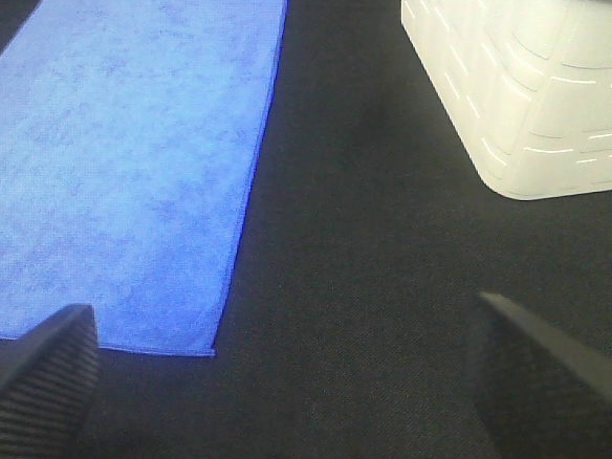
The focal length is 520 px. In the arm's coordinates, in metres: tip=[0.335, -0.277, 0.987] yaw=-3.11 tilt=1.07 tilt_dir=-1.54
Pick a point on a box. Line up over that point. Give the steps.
Box: pixel (522, 72)
Where the gripper would land: below the picture
Gap right in the picture ≈ 0.158 m
Gap up in the picture ≈ 0.219 m
Picture right, in the arm's axes = (cos(yaw), sin(yaw)) = (cos(-3.11), sin(-3.11)) = (-1.000, -0.032)
Picture up, in the arm's axes = (-sin(yaw), cos(yaw)) = (0.032, -1.000)
Move = gap right · picture right + gap up · picture up = 0.158 · (-1.000, -0.032) + 0.219 · (0.032, -1.000) = (-0.151, -0.224) m
Goal = tip + move = (0.335, -0.277) + (-0.151, -0.224) = (0.184, -0.501) m
Length of the move = √((-0.151)² + (-0.224)²) = 0.270 m
Lined up before moving (within 0.02 m)? 0.270 ≥ 0.02, so no
